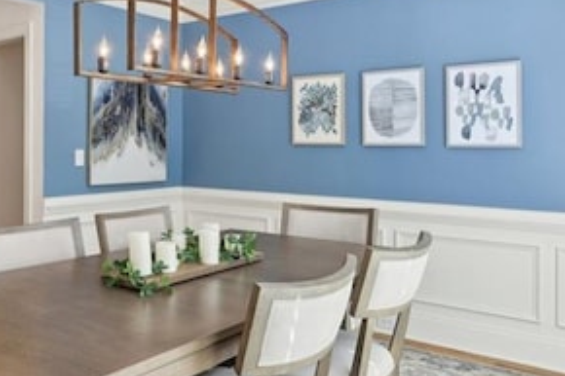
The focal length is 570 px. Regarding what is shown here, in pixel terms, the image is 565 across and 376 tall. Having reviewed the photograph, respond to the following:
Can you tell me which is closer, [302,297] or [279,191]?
[302,297]

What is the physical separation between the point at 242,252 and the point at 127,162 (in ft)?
7.42

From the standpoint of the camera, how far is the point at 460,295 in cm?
397

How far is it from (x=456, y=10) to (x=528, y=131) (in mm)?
859

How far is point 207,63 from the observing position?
2240 millimetres

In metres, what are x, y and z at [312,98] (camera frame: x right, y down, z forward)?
(0.20, -0.68, 4.38)

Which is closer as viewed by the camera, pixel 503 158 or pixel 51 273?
pixel 51 273

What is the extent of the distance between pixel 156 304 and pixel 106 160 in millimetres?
2687

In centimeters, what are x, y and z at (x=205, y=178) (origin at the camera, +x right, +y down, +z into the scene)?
(-69, -9, 500)

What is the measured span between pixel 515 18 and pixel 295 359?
2.85 metres

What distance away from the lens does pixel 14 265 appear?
7.76 ft

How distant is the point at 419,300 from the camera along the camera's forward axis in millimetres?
4114

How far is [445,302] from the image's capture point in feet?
13.2

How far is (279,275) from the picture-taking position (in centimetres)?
238

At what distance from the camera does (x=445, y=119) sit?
3.93 metres

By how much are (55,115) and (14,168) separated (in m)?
1.39

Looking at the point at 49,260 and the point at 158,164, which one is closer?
the point at 49,260

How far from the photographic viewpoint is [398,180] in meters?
4.12

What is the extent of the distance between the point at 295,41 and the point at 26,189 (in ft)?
7.63

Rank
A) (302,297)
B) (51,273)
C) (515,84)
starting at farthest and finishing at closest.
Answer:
(515,84), (51,273), (302,297)

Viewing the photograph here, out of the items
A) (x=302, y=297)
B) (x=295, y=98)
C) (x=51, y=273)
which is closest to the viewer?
(x=302, y=297)

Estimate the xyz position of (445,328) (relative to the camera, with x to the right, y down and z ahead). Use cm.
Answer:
(98, 87, 403)

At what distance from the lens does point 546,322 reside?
12.3 ft
